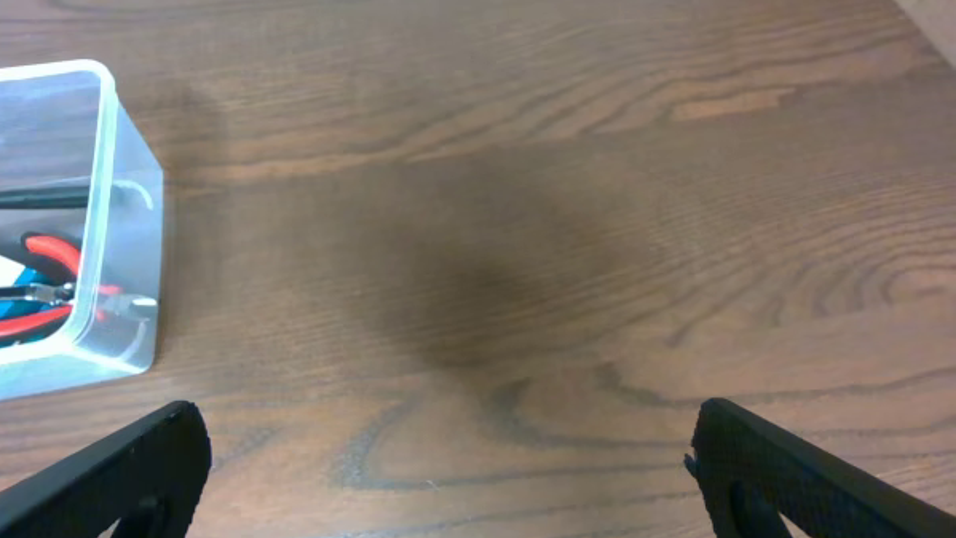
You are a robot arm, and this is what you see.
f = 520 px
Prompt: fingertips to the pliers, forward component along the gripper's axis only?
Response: 19.4cm

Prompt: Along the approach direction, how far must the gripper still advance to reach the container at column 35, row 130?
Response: 28.3cm

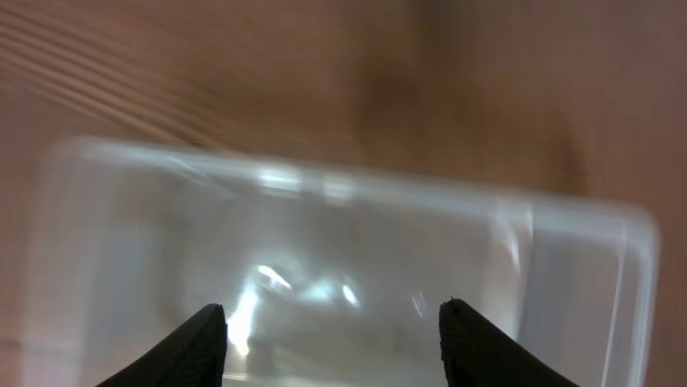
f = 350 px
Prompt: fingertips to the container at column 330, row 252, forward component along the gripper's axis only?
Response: 17.0cm

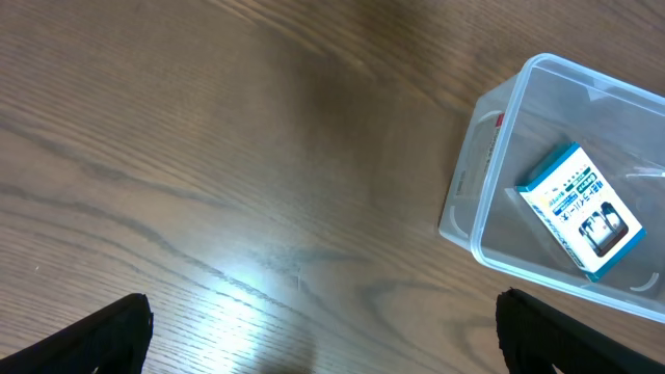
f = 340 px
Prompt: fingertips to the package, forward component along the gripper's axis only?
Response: 24.2cm

